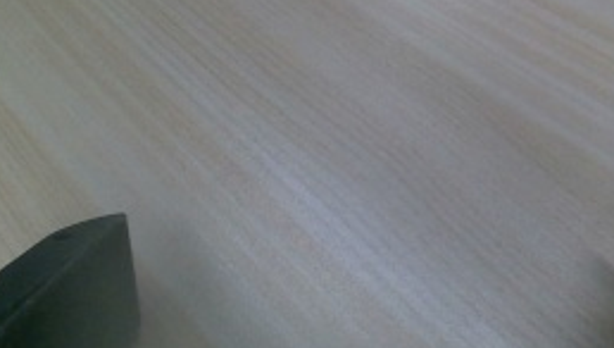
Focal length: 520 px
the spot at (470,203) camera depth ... 0.106 meters.
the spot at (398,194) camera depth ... 0.108 meters.
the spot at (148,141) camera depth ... 0.119 meters.
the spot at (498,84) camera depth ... 0.121 meters.
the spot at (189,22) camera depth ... 0.136 meters.
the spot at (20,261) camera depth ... 0.068 meters.
